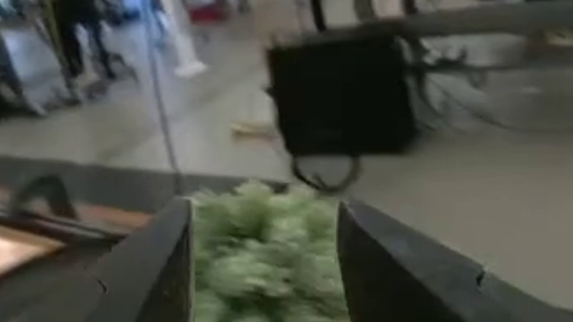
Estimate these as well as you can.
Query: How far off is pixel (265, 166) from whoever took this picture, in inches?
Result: 103.7 in
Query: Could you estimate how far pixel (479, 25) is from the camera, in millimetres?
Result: 2549 mm
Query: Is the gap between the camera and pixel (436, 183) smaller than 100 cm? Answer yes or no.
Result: no
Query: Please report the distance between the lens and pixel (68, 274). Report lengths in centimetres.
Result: 52.6 cm
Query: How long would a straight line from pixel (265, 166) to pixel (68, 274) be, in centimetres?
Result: 211.3 cm
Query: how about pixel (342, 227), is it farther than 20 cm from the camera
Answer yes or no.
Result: no
